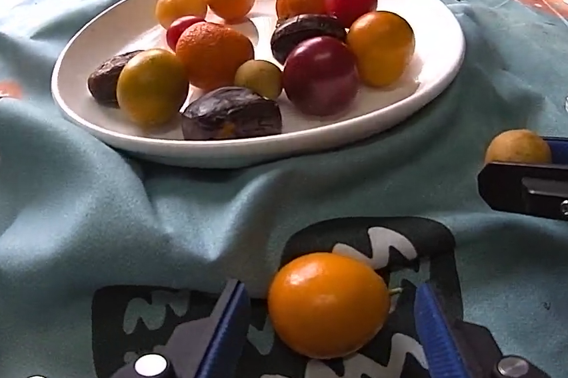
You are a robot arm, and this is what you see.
Q1. Suppose the small brownish-yellow fruit at x=514, y=147 slid a tiny bit left within the picture. Would its on-screen distance from the orange fruit at x=329, y=303 grow?
A1. no

Q2. To slide the orange fruit at x=329, y=303 horizontally in the image until it touches the small brownish-yellow fruit at x=514, y=147, which way does the orange fruit at x=329, y=303 move, left or right?
A2. right

Q3. If fog creeps into the image from the bottom edge, which of the small brownish-yellow fruit at x=514, y=147 or the orange fruit at x=329, y=303 is swallowed first?
A3. the orange fruit

